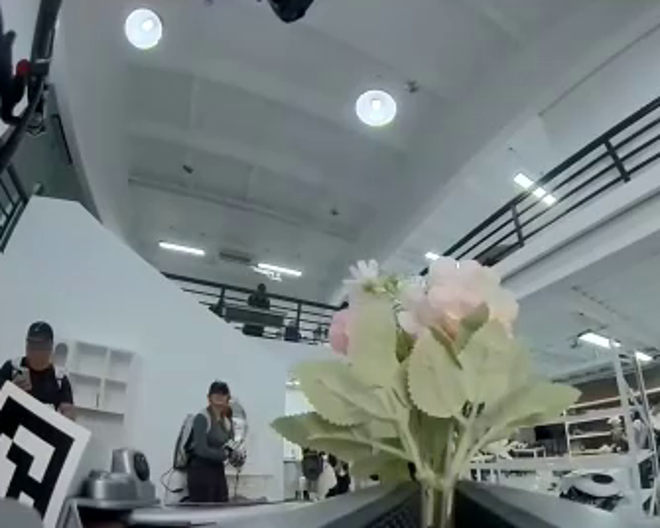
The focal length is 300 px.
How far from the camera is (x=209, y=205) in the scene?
7.458 metres

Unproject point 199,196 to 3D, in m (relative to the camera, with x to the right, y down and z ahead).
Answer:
(-2.971, -1.568, 7.195)

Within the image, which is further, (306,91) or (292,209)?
(292,209)

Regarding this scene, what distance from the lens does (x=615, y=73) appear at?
2193mm

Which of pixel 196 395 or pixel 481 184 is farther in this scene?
pixel 481 184

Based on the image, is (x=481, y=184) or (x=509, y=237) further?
(x=481, y=184)

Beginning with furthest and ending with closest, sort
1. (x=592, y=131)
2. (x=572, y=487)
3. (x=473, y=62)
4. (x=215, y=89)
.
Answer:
(x=215, y=89) → (x=473, y=62) → (x=592, y=131) → (x=572, y=487)

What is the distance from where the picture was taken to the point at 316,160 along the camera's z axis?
5.930 meters

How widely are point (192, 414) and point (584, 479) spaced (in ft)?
12.550

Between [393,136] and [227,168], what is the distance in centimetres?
341.5

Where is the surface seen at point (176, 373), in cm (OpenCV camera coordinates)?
(-173.2, 108.6, 320.7)

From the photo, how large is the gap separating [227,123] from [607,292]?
21.501 feet

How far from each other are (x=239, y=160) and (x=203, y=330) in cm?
387.0

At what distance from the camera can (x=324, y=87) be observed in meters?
4.735

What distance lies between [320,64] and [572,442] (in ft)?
31.522

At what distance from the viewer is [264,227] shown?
7751mm

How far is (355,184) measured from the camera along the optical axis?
6.150 metres

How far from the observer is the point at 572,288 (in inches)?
95.04

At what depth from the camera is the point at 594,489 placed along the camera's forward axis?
1.182 metres

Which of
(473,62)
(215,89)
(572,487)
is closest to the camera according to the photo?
(572,487)

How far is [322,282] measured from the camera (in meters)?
9.253

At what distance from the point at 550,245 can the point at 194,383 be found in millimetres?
3855

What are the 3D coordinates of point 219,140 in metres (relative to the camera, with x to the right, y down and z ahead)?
(-2.176, -2.355, 6.021)
